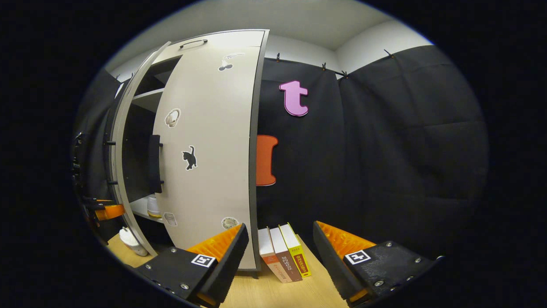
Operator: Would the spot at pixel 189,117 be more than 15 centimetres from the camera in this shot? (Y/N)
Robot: Y
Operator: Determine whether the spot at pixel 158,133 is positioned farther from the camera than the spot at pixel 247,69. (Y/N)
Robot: N
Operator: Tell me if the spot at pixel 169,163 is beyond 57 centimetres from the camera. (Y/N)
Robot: N
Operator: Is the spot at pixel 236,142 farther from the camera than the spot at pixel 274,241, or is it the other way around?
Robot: The spot at pixel 274,241
